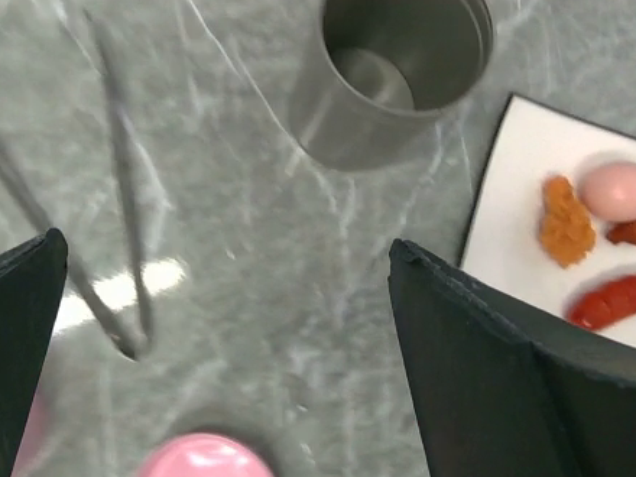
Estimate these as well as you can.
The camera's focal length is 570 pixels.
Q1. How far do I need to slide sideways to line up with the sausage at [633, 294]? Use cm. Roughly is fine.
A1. 29 centimetres right

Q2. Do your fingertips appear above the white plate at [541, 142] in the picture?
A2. no

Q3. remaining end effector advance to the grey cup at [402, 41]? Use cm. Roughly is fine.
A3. 26 centimetres

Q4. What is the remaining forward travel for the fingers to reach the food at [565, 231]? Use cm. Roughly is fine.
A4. 16 centimetres

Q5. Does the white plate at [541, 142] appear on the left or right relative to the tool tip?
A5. right

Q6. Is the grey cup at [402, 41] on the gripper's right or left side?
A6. right

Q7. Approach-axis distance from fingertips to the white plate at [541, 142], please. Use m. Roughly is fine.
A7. 0.24 metres

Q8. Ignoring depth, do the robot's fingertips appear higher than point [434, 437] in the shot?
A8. yes

